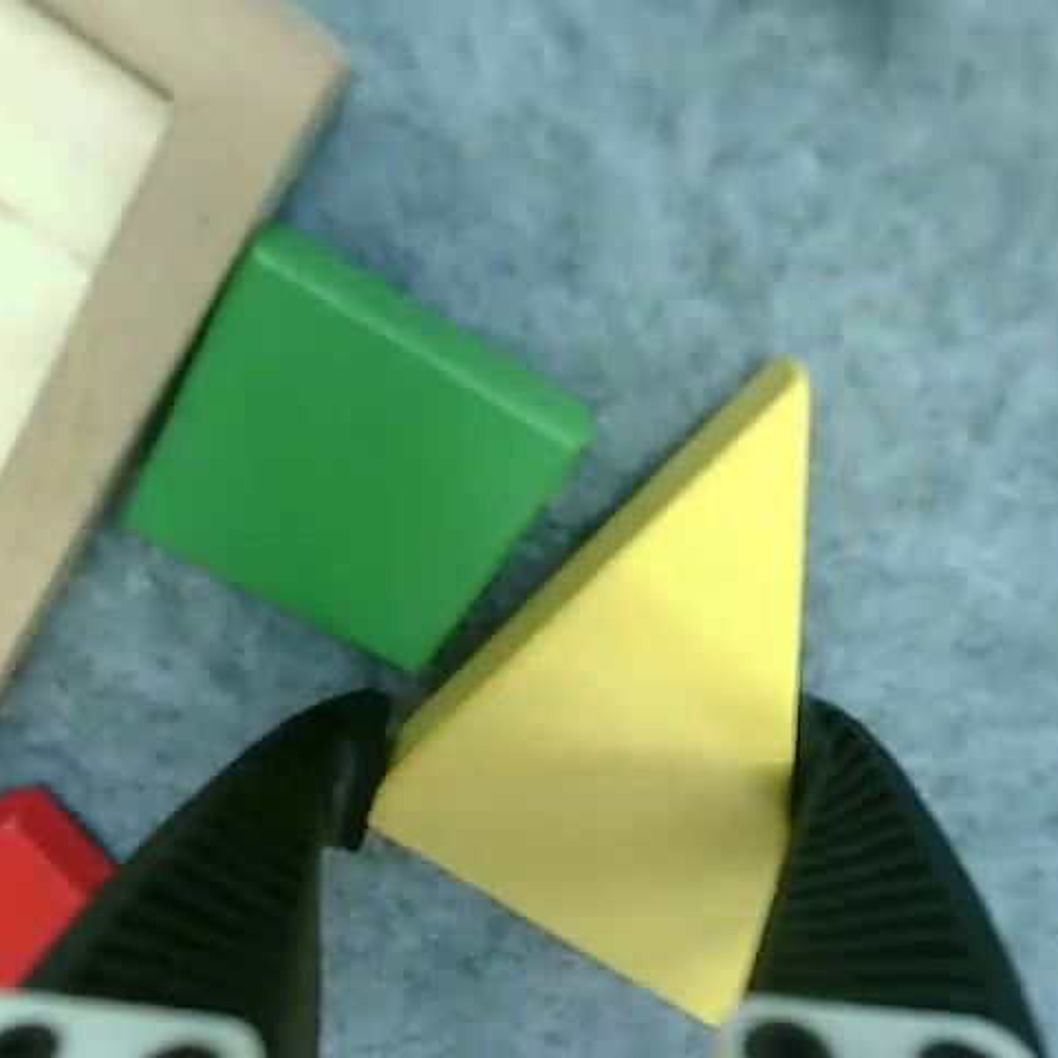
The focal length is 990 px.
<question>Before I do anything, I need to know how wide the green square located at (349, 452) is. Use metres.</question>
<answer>0.034</answer>
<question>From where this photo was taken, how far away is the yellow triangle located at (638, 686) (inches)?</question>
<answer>3.9</answer>
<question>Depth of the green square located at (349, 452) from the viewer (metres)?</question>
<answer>0.093</answer>
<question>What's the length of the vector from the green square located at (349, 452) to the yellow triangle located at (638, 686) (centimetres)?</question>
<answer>3.7</answer>
